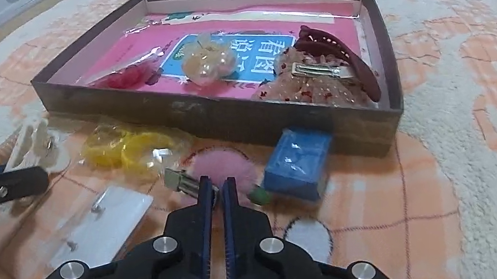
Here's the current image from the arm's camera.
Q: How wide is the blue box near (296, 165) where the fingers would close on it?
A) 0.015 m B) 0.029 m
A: B
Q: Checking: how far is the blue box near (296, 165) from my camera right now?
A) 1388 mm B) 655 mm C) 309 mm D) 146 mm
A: D
